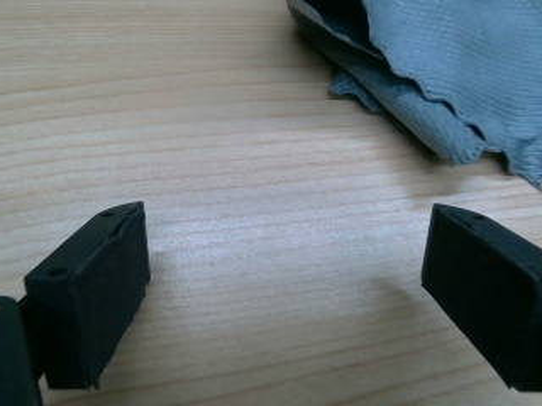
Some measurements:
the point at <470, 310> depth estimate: 7.8 cm
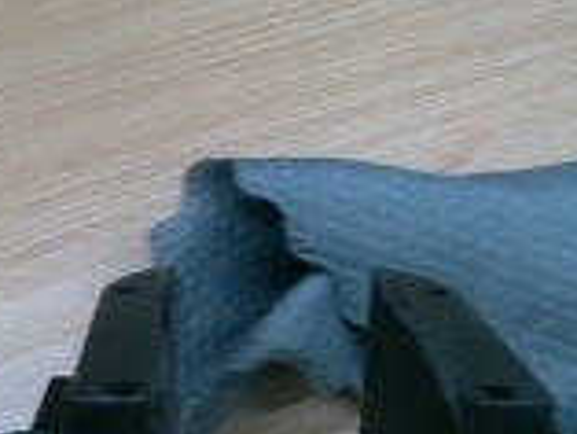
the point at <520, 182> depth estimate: 14.2 cm
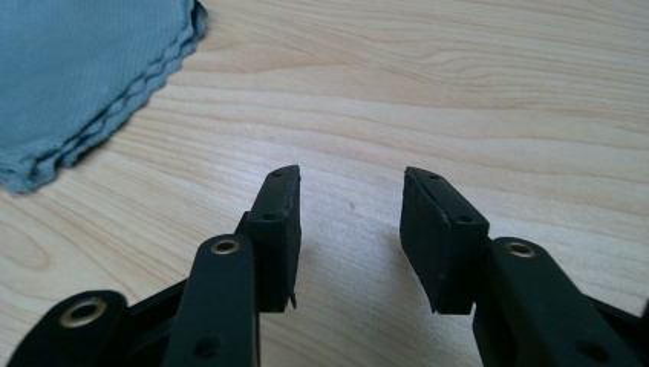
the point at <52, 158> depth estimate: 13.6 cm
